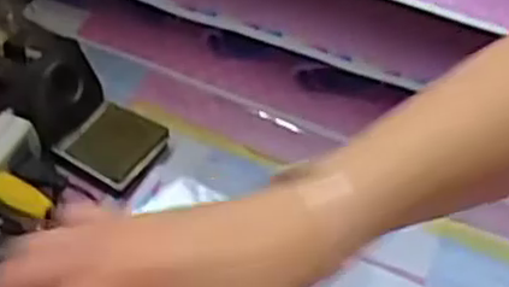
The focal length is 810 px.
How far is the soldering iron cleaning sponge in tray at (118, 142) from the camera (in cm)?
67.4
